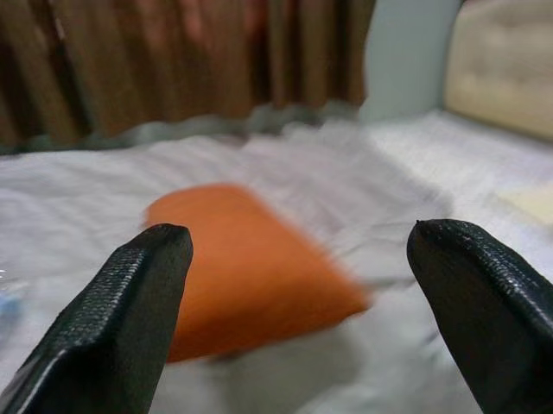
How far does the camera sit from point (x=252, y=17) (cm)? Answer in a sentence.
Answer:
In this image, the depth of point (x=252, y=17) is roughly 102.7 cm.
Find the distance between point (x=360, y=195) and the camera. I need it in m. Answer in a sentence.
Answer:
In camera coordinates, point (x=360, y=195) has a depth of 0.799 m.
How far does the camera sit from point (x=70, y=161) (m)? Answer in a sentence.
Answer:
Point (x=70, y=161) lies at roughly 1.011 m from the camera.
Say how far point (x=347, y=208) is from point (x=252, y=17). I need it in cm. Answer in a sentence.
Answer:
Point (x=347, y=208) and point (x=252, y=17) sit about 66.8 cm from each other.
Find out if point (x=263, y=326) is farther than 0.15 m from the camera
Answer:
yes
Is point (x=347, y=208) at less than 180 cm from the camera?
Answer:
yes
